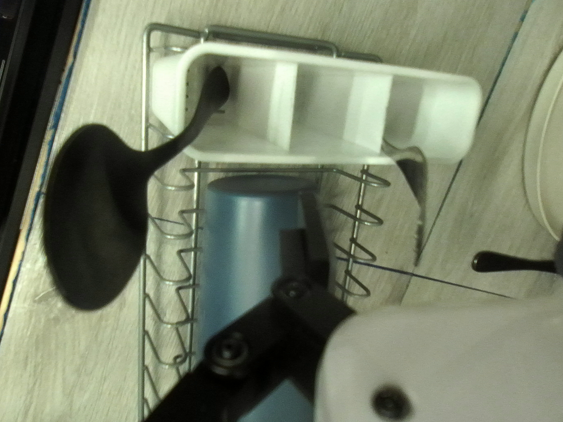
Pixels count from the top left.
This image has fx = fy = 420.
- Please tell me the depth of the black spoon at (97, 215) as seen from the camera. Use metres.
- It's about 0.098 metres away.
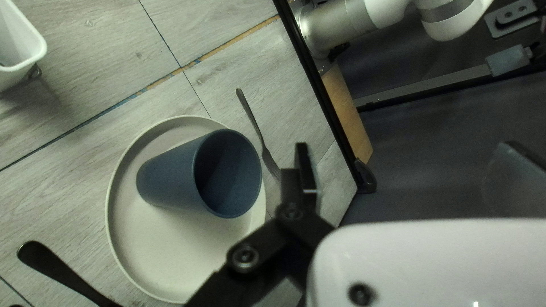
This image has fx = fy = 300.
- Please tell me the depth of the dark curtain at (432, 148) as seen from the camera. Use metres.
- It's about 0.772 metres away.
